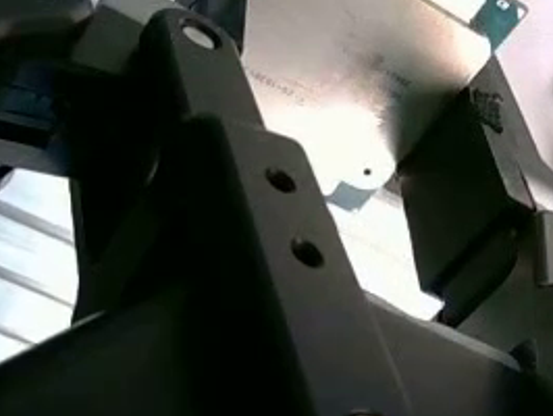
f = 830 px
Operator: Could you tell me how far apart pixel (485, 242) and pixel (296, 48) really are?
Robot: Approximately 1.9 inches.
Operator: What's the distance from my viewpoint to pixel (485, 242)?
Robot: Approximately 5.4 inches.
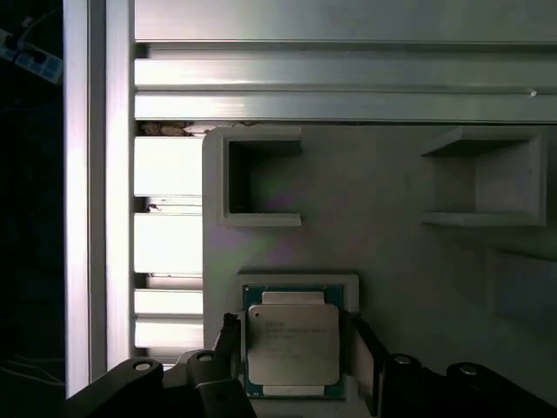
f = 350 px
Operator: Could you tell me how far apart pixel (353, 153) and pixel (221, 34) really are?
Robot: Approximately 3.6 inches.
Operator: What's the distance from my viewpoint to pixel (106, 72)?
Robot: Approximately 7.0 inches.
